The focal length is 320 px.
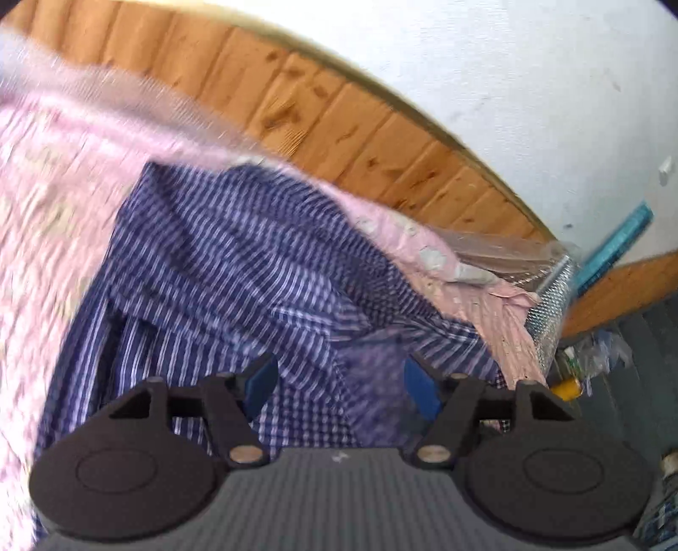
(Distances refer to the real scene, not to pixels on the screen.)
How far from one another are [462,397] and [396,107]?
1.542ft

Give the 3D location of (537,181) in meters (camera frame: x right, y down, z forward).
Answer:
(0.434, -0.229, 0.577)

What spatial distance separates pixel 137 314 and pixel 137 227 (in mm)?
100

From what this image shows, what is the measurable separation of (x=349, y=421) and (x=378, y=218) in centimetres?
35.8

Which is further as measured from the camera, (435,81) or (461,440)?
(435,81)

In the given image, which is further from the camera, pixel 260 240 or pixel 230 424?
pixel 260 240

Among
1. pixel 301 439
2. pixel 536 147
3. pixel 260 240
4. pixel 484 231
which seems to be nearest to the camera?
pixel 301 439

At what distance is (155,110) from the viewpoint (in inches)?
13.28

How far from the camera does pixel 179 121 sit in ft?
1.200

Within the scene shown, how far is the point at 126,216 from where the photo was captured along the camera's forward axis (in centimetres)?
27.9

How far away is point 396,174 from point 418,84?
17.2 cm

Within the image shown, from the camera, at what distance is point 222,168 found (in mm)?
420

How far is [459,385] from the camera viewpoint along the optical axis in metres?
0.090

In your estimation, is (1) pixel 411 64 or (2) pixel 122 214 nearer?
(2) pixel 122 214

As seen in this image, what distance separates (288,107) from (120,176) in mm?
254

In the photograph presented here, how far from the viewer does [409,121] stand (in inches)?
17.91

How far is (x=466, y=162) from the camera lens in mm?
531

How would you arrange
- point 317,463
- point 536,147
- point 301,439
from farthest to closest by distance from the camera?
point 536,147
point 301,439
point 317,463

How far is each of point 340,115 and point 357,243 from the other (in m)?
0.203

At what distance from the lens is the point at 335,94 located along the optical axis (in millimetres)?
402

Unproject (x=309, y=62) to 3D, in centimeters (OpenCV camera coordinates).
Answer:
(-4.3, -30.5, 35.8)

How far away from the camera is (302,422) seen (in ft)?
0.940

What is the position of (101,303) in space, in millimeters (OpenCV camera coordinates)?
(-213, 16, 225)
